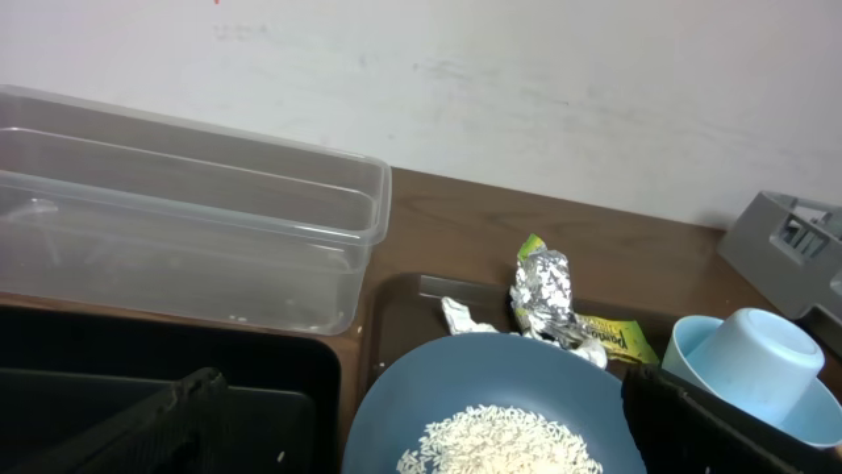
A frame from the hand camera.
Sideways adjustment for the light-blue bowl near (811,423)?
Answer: Centering the tool tip on the light-blue bowl near (811,423) calls for a sideways translation of 11.0 inches to the right.
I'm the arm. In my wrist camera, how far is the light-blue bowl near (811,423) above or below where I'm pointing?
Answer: In the gripper frame, the vertical correction needed to align with the light-blue bowl near (811,423) is 7.2 inches down.
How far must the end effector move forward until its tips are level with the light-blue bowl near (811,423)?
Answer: For the fingertips to be even with the light-blue bowl near (811,423), the arm must advance 5.7 inches.
